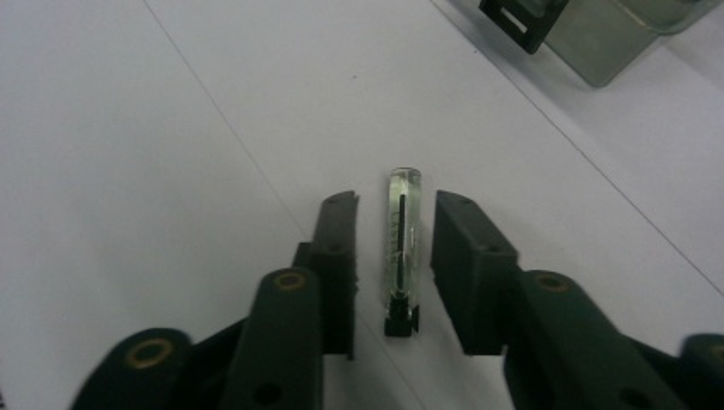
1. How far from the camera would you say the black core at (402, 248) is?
Close to 11.6 cm.
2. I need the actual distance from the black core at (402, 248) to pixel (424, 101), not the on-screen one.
Looks like 5.6 cm.
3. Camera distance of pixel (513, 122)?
Around 13.1 cm.
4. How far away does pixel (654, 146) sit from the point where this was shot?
The camera is 12.5 cm from pixel (654, 146).
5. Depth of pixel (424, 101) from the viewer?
13.5 cm.
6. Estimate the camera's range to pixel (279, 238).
I'd say 12.7 cm.
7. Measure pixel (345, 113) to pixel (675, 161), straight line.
About 11.3 cm apart.
